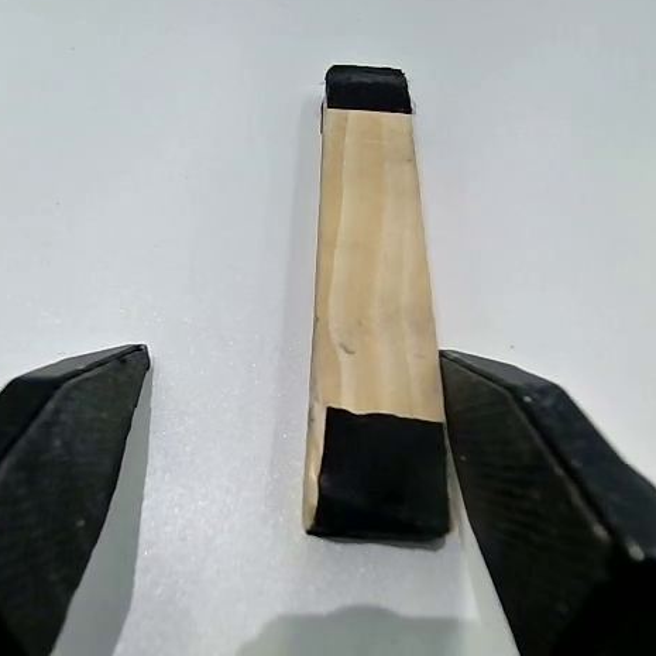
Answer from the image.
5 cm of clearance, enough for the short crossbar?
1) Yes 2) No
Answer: 1
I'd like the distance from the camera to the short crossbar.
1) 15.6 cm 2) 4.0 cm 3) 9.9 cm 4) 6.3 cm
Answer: 3
